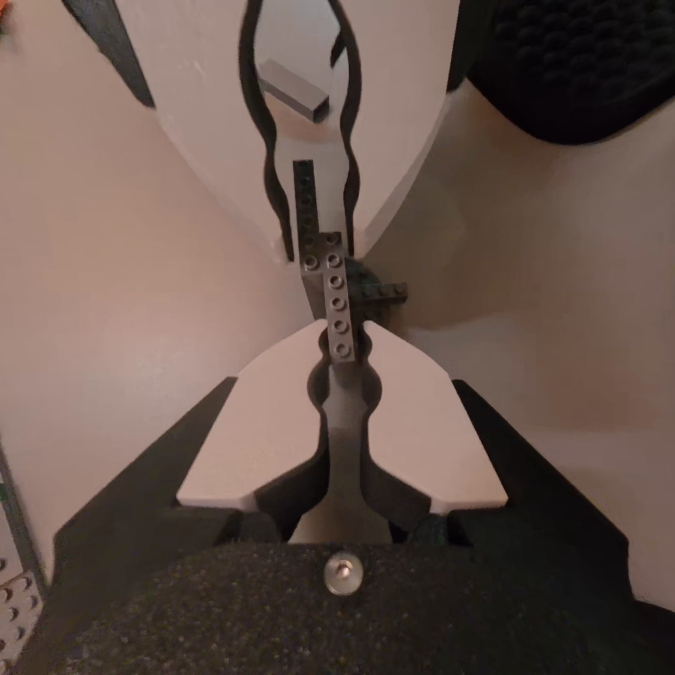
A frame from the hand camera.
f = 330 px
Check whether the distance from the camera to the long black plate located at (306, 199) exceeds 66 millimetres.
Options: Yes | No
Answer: Yes
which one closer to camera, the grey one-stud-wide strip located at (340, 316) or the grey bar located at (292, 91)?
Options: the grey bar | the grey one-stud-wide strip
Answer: the grey one-stud-wide strip
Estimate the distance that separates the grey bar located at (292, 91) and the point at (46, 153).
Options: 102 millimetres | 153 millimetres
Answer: 153 millimetres
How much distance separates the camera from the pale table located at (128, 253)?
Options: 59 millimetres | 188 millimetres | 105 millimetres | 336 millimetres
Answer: 188 millimetres
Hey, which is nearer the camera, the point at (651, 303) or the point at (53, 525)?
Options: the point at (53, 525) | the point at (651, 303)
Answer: the point at (53, 525)
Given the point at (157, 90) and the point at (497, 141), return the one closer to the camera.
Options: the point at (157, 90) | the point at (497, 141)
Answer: the point at (157, 90)
